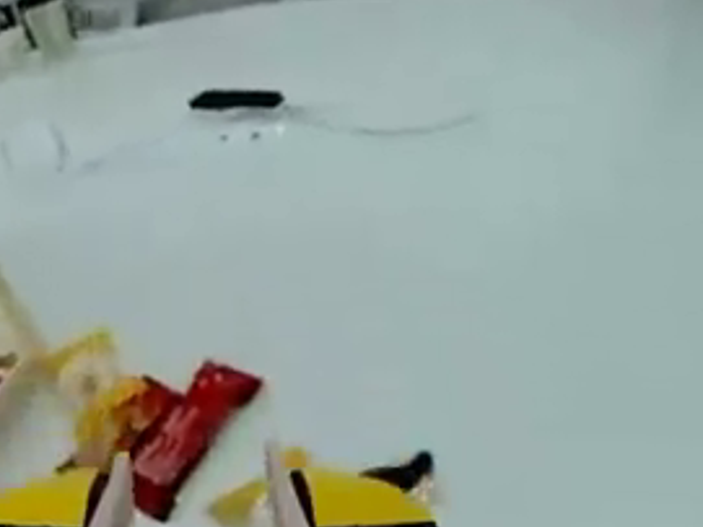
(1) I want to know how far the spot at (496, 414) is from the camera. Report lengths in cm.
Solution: 27.4
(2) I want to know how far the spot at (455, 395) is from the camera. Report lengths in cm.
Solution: 28.6
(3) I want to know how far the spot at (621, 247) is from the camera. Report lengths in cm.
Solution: 35.9
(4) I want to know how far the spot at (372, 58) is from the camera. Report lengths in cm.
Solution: 67.3
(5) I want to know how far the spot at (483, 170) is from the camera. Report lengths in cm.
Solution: 44.8
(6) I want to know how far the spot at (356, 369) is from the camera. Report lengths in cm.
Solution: 30.5
